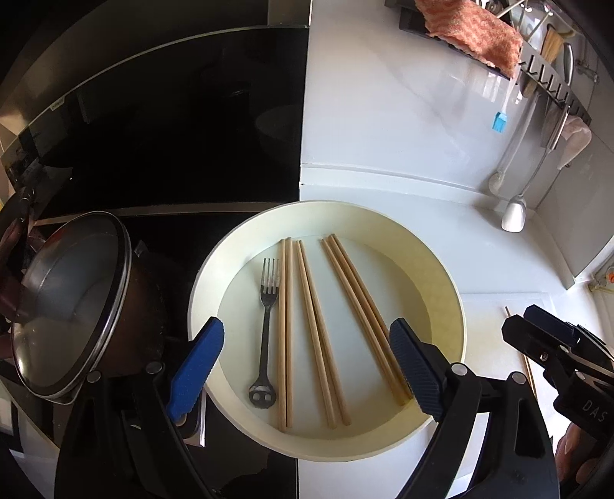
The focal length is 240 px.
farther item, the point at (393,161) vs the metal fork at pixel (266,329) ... point at (393,161)
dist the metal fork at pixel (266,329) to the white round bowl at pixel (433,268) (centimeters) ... 21
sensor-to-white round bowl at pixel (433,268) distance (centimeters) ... 26
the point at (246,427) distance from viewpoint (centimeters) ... 15
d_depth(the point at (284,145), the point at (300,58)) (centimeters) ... 10
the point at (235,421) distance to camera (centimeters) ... 14
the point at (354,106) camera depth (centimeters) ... 33
